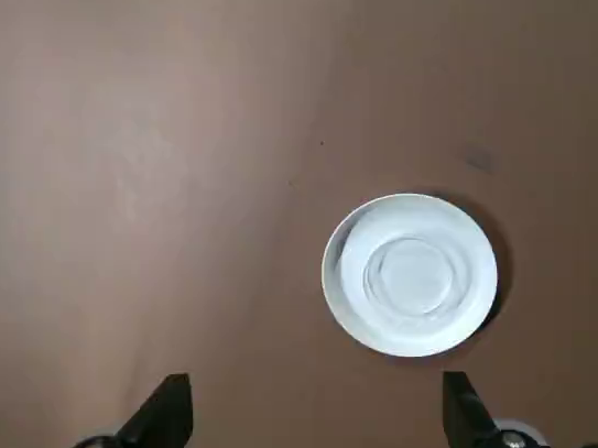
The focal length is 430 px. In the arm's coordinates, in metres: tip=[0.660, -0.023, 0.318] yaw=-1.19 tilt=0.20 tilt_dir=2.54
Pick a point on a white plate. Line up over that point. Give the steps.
White plate: at (410, 276)
Going straight down, the gripper lands at: (384, 213)
Gap right in the picture ≈ 0.029 m
Gap up in the picture ≈ -0.070 m
Picture right, in the arm's axes = (cos(yaw), sin(yaw)) = (cos(-1.19), sin(-1.19)) = (0.372, -0.928)
Picture up, in the arm's axes = (-sin(yaw), cos(yaw)) = (0.928, 0.372)
Move = gap right * picture right + gap up * picture up = 0.029 * (0.372, -0.928) + (-0.070) * (0.928, 0.372) = (-0.054, -0.053) m
New position = tip + move = (0.660, -0.023) + (-0.054, -0.053) = (0.606, -0.076) m
Distance to move = sqrt((-0.054)^2 + (-0.053)^2) = 0.076 m
Lined up to begin with (within 0.02 m)? 0.076 >= 0.02, so no
